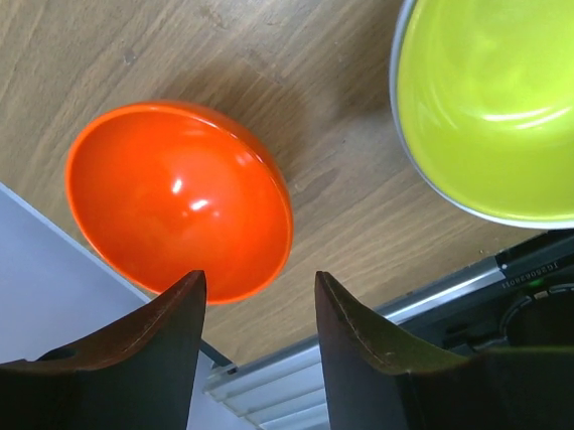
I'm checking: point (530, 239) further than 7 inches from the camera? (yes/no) yes
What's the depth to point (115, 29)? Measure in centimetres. 19.8 centimetres
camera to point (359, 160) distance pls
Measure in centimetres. 21.6 centimetres
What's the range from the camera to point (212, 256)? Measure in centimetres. 23.0 centimetres
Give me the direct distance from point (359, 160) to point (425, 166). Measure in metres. 0.079 metres
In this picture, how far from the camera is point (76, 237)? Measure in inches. 11.3 inches
